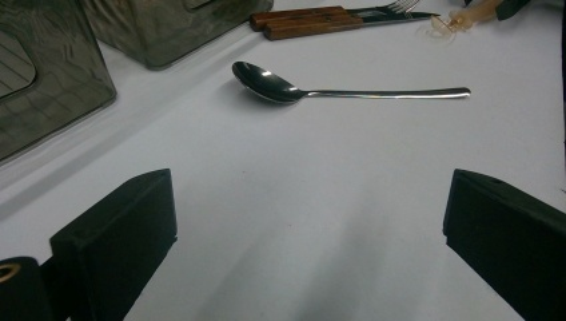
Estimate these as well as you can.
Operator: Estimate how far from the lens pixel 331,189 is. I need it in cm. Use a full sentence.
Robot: The camera is separated from pixel 331,189 by 16.1 cm.
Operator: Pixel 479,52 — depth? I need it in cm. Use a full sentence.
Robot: Pixel 479,52 sits 27.8 cm from the camera.
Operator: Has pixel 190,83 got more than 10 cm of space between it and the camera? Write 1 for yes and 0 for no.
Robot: 1
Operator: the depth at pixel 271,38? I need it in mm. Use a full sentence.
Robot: From where the picture was taken, pixel 271,38 is about 246 mm away.
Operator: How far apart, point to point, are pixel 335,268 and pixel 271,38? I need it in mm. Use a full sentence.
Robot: A string stretched from pixel 335,268 to pixel 271,38 would measure 193 mm.
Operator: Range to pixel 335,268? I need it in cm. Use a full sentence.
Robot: Pixel 335,268 has a depth from the camera of 13.4 cm.
